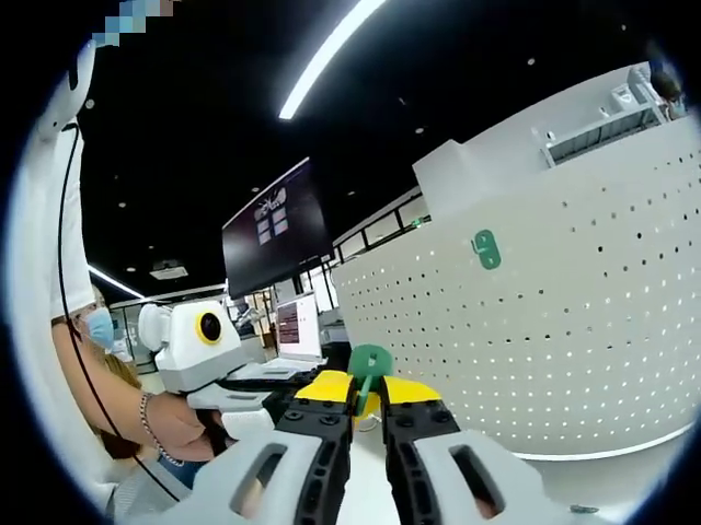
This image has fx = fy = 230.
Judging by eye, the dark screen located at x=276, y=224 is 29.5 inches from the camera.
Depth-wise, of pixel x=319, y=106 and the laptop located at x=297, y=334, the nearer is the laptop located at x=297, y=334.
Of pixel x=383, y=211 and pixel x=403, y=342, the more remote from the camera is pixel x=383, y=211.
The camera sees pixel x=500, y=359 at a depth of 9.2 inches.
When pixel x=473, y=394 and the green hook assembly located at x=369, y=363 are compared by camera distance, the farther is pixel x=473, y=394.
The estimated distance from the green hook assembly located at x=369, y=363 to pixel x=271, y=89 is 90.5 inches.
Measured in 3D, the distance from the dark screen located at x=276, y=224 to pixel x=473, y=394 is 29.2 inches.
The distance separating the laptop located at x=297, y=334 and pixel x=500, y=359 is roughly 29.0 inches.
